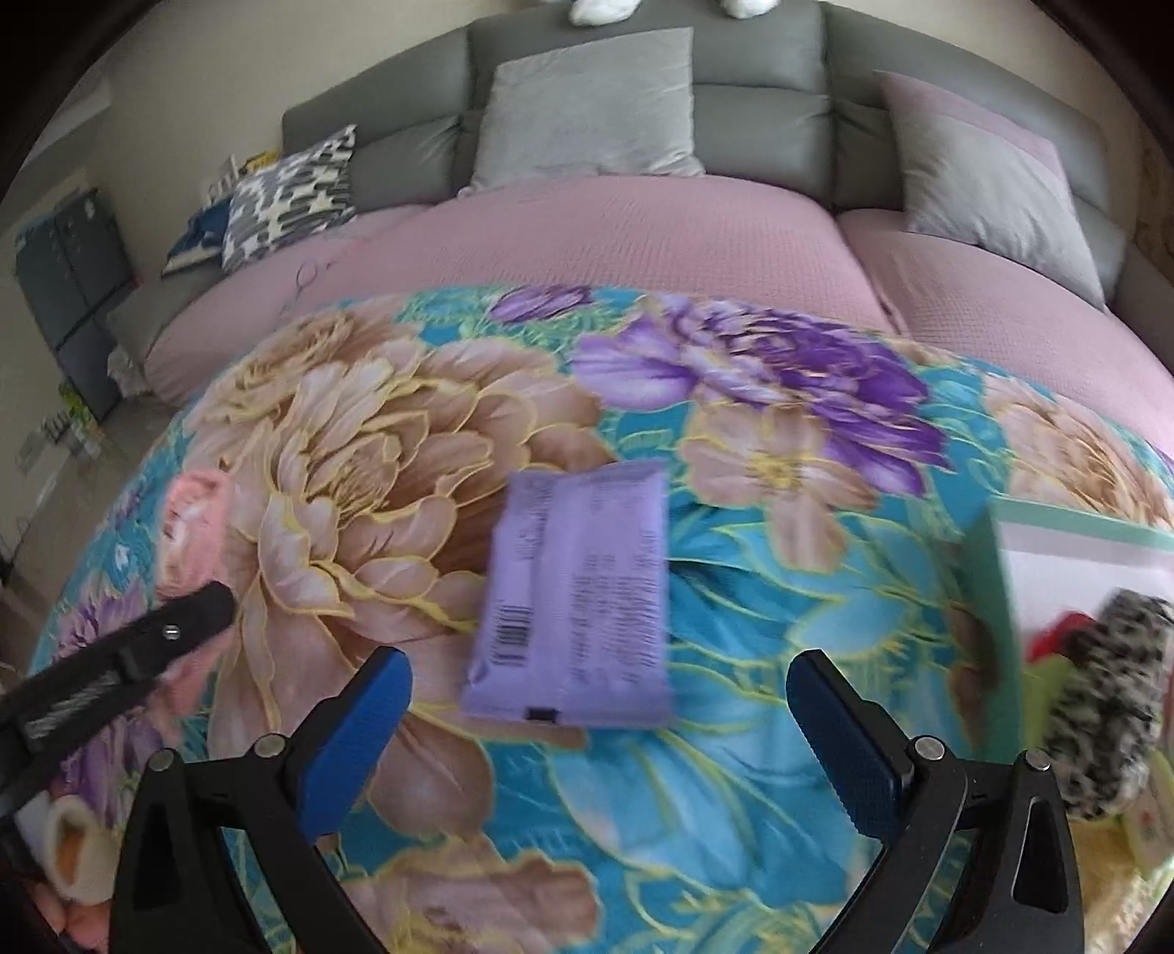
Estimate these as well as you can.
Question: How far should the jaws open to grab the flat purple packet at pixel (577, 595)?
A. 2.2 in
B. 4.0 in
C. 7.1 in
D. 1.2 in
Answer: A

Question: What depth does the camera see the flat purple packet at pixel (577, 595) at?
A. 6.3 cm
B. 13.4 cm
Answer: B

